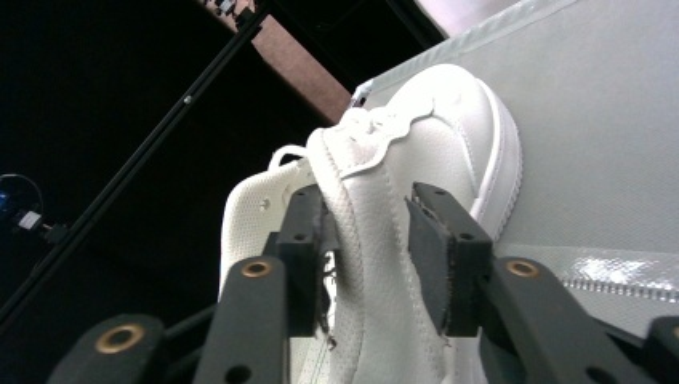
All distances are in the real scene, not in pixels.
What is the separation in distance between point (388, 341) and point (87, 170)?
1.109 m

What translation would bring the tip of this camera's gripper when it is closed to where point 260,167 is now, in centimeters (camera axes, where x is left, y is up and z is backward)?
(28.9, 9.3, -113.4)

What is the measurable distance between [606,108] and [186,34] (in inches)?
48.18

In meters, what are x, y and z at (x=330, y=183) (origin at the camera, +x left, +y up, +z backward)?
(0.002, 0.002, -0.100)

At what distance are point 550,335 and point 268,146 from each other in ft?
4.128

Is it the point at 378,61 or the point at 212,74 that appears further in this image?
the point at 378,61

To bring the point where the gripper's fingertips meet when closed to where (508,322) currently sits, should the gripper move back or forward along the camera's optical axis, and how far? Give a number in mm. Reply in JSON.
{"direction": "back", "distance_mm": 51}

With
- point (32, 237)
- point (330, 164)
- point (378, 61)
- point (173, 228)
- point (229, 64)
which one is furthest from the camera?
point (378, 61)

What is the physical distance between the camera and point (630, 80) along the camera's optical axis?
167 mm

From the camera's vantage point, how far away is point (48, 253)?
88.7cm

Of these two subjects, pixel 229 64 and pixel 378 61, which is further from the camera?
pixel 378 61

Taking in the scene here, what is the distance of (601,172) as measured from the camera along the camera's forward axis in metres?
0.151

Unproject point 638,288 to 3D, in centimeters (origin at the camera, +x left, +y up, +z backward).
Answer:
(-10.2, -3.3, -11.8)

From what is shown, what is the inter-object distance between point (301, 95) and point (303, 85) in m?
0.051

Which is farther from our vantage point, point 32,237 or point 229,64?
point 229,64

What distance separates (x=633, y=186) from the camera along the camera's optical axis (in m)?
0.137

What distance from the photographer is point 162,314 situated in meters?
1.081

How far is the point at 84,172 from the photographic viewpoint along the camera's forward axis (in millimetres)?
944

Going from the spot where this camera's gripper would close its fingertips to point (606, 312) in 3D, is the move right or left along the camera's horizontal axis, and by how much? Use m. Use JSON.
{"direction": "right", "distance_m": 0.084}

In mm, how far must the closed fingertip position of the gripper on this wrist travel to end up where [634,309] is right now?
96

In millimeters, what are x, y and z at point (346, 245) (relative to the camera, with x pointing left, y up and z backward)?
(-2, -15, -94)

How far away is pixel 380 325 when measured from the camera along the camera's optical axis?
0.308 feet

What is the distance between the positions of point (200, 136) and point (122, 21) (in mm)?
390

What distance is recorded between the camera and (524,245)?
157 millimetres

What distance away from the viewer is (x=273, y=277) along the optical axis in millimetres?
68

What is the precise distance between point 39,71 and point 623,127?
3.989ft

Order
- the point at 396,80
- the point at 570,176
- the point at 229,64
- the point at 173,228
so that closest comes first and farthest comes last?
the point at 570,176
the point at 396,80
the point at 173,228
the point at 229,64
